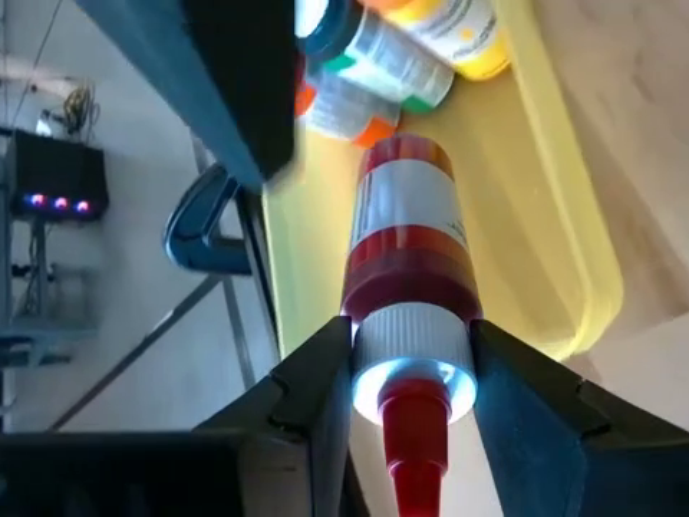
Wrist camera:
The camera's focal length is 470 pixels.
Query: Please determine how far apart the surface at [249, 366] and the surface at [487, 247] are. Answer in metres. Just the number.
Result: 1.714
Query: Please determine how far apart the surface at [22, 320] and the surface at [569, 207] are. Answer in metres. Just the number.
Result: 3.275
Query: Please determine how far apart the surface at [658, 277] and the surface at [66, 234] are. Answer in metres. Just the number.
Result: 4.025
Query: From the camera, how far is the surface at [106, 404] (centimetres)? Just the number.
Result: 278.0
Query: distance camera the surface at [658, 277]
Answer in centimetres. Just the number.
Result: 15.6
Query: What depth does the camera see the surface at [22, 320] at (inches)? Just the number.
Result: 109.1
